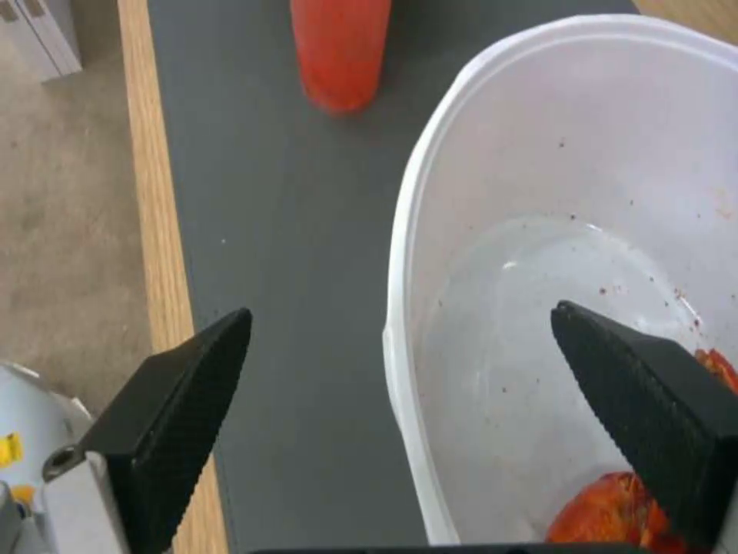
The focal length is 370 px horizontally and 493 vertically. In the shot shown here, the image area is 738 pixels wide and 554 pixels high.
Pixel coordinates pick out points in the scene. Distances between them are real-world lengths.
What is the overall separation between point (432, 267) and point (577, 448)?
107 millimetres

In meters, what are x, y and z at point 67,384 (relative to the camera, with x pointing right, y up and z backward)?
(-0.719, -0.187, -0.880)

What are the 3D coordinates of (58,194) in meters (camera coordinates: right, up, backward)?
(-0.870, 0.178, -1.032)

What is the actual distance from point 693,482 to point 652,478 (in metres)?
0.012

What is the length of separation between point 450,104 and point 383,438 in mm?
124

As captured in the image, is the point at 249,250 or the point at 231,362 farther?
the point at 249,250

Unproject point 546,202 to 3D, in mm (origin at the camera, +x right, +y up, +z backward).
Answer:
(112, 36, -236)

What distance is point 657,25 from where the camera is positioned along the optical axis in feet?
0.568

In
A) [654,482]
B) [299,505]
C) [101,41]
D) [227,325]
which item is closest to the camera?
[654,482]

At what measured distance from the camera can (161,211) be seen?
0.224 metres

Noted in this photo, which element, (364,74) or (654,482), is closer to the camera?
(654,482)

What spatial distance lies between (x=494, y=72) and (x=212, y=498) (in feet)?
0.642

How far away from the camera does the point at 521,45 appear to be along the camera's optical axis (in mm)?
166

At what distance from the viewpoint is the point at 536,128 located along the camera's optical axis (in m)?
0.200

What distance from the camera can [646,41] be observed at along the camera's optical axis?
176 mm

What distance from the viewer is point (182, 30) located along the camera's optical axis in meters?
0.270

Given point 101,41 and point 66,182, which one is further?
point 101,41

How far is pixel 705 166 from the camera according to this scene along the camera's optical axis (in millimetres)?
194

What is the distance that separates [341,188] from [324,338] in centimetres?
7.5

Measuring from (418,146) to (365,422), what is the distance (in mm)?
108

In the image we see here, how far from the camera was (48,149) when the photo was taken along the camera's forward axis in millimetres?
1072

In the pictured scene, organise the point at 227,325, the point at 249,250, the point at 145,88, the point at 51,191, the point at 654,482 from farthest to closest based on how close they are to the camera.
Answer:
the point at 51,191, the point at 145,88, the point at 249,250, the point at 227,325, the point at 654,482

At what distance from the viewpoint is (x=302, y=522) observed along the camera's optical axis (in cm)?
17.5
